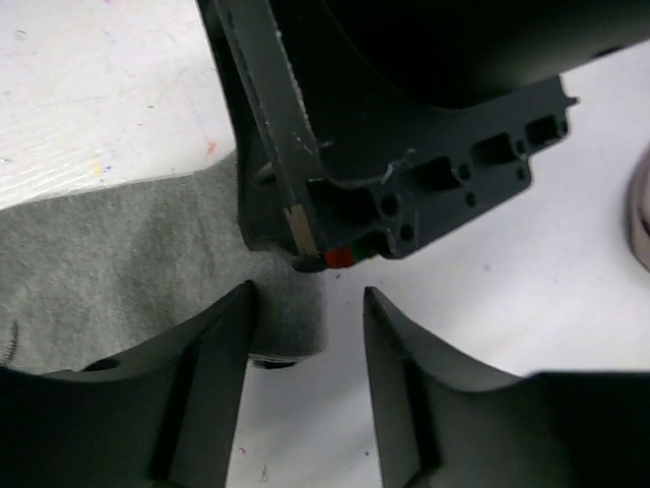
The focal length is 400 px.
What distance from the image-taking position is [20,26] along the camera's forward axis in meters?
0.161

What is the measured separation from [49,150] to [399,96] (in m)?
0.158

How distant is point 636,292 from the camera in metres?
0.235

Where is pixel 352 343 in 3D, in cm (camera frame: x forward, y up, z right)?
(18.8, -4.6, 1.4)

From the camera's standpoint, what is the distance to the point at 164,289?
0.168 m

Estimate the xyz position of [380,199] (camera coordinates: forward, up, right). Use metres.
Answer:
(0.062, 0.007, 0.009)

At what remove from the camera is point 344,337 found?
187 millimetres

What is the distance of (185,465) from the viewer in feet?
0.251

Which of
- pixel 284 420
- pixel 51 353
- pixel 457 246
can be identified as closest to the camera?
pixel 51 353

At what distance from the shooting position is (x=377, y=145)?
0.062 m

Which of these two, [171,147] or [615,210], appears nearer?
[171,147]

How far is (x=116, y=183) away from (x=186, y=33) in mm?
75

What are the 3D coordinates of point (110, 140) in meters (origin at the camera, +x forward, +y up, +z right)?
(0.167, 0.045, -0.090)

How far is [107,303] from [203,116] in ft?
0.296

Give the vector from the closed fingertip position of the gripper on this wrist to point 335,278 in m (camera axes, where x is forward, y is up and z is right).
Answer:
(0.039, 0.003, 0.012)

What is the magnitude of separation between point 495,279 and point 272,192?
0.471 ft

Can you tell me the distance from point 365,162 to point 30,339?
16.1cm

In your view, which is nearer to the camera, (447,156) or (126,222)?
(447,156)

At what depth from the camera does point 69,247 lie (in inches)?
6.31

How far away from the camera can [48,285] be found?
15.7 cm

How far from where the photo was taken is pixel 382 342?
9.4cm

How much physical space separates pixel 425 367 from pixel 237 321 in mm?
61

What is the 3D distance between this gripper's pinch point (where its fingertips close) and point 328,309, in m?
0.040

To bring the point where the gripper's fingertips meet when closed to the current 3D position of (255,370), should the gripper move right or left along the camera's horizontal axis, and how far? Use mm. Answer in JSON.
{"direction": "left", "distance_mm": 24}

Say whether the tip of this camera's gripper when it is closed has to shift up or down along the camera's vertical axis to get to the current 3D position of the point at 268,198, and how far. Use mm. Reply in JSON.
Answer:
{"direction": "up", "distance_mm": 33}

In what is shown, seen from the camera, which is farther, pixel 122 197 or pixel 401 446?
pixel 122 197

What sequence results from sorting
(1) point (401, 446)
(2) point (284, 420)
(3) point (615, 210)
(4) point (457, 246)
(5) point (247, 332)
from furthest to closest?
(3) point (615, 210), (4) point (457, 246), (2) point (284, 420), (5) point (247, 332), (1) point (401, 446)
